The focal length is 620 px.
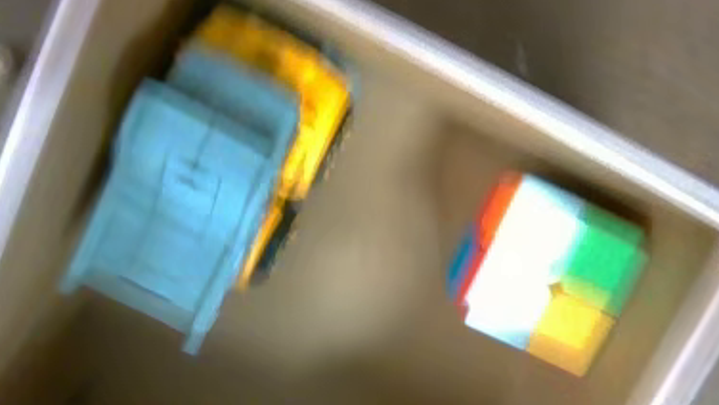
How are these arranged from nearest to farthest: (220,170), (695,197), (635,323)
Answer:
(695,197) < (220,170) < (635,323)

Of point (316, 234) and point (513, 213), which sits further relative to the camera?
point (316, 234)

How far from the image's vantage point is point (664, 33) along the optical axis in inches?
9.32

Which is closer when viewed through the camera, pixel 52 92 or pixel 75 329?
pixel 52 92

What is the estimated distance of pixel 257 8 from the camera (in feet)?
0.63

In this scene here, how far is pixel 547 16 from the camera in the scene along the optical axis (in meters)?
0.24

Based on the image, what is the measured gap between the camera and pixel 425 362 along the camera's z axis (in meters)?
0.25

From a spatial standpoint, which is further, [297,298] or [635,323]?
[297,298]

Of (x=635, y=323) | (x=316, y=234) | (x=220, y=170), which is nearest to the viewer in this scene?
(x=220, y=170)

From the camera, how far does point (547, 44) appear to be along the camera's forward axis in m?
0.24

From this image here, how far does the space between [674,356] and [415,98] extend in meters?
0.13

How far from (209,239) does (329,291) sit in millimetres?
79

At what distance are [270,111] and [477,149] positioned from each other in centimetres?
9.8

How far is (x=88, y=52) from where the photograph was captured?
0.16 meters

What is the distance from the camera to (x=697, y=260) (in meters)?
0.17

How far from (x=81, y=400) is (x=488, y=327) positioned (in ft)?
0.55

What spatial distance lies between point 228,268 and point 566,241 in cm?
10.5

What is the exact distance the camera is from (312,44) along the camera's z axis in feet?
0.69

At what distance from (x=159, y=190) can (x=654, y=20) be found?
192mm

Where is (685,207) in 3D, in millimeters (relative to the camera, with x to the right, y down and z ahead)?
(80, 1, 146)

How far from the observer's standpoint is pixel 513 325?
0.644ft

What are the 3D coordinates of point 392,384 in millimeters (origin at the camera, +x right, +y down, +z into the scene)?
(14, 76, 251)

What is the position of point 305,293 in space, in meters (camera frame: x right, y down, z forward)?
(-0.021, 0.036, 0.247)
